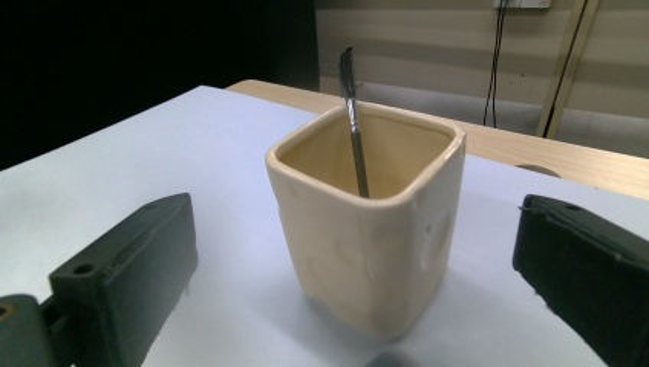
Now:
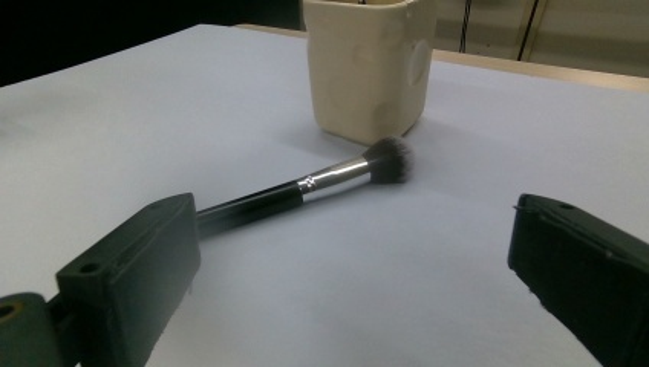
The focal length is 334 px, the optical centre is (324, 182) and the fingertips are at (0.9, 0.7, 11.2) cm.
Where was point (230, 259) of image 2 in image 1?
out of view
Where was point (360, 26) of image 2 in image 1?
[342, 219]
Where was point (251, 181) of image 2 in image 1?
out of view
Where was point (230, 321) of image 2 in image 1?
out of view
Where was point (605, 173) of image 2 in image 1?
out of view
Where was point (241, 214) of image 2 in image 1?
out of view
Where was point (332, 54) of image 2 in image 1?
[310, 233]
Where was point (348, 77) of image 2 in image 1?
[332, 265]
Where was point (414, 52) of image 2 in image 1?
[430, 233]
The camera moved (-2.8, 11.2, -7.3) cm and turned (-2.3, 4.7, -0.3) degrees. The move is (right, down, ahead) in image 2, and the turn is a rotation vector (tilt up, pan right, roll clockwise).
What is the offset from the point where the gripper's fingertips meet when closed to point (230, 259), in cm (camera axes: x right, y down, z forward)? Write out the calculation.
In image 1: out of view, so can't triangulate
Estimated depth ≈ 19.8 cm
Right of the camera = (x − centre x) × depth / focal length = (230 − 324) × 19.8 / 334 = -5.6 cm
Down from the camera = (y − centre y) × depth / focal length = (259 − 182) × 19.8 / 334 = 4.6 cm
From the fingertips = (right, down, depth) − fingertips = (-5.6, 4.6, 19.8) − (0.9, 0.7, 11.2) = (-6.5, 3.9, 8.6) cm
Would closing now pinch that exact spot? no
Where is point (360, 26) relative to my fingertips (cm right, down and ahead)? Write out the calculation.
In image 1: (342, 219)
Lens distortion: small
With the camera's turn undone = (342, 219) rotated by (2.3, -4.7, 0.3) degrees = (314, 205)
Shift in y = 205 − 26 = 179 px
Pixels from centre = 205 − 182 = 23 px
Depth = (focal length × move down − pixels from centre × move ahead) / shift = (334 × 11.2 − 23 × (-7.3)) / 179 = (3740.8 − (-167.9)) / 179 = 3908.7 / 179 = 21.8 cm
Right of the camera = (x − centre x) × depth / focal length = (360 − 324) × 21.8 / 334 = 2.3 cm
Down from the camera = (y − centre y) × depth / focal length = (26 − 182) × 21.8 / 334 = -10.2 cm
From the fingertips = (right, down, depth) − fingertips = (2.3, -10.2, 21.8) − (0.9, 0.7, 11.2) = (1.4, -10.9, 10.6) cm
Would closing now pinch that exact spot? no
